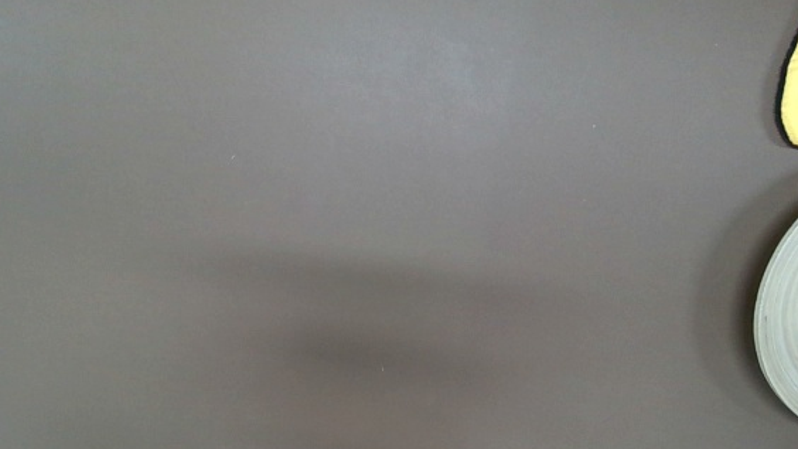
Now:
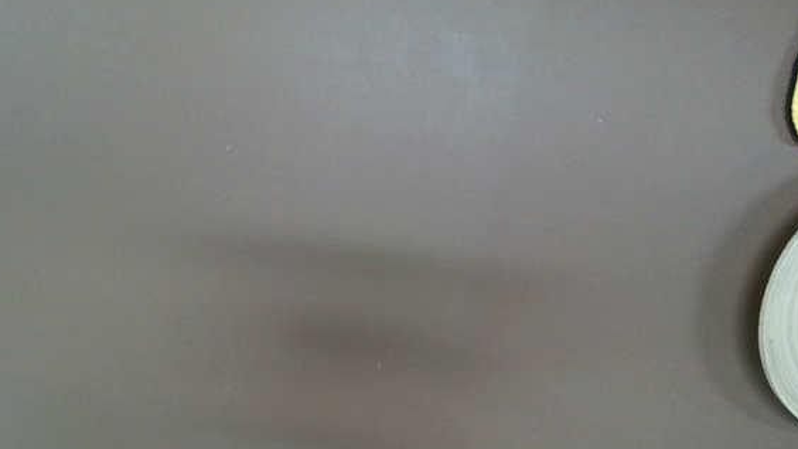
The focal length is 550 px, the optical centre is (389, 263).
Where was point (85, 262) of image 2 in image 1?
[92, 271]
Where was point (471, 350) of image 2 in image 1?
[472, 353]
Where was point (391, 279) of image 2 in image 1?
[392, 284]
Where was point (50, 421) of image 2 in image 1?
[57, 429]
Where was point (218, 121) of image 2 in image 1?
[221, 131]
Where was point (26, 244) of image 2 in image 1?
[34, 254]
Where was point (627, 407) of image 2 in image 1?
[627, 407]
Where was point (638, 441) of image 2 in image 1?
[639, 440]
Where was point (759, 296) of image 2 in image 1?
[753, 295]
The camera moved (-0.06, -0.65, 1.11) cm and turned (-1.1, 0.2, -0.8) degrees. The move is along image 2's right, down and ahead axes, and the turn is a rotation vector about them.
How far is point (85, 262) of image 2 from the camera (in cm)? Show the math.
Match in image 1: (92, 271)
Lens distortion: small
With the camera's turn undone = (92, 271) rotated by (1.1, -0.2, 0.8) degrees = (90, 256)
Parallax in y = 256 - 262 = -6 px, too small to triangulate
Depth by eye ≈ 58.6 cm
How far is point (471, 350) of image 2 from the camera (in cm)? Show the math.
Match in image 1: (472, 353)
Lens distortion: small
With the camera's turn undone = (472, 353) rotated by (1.1, -0.2, 0.8) degrees = (469, 343)
Parallax in y = 343 - 350 = -7 px, too small to triangulate
Depth by eye ≈ 59.1 cm
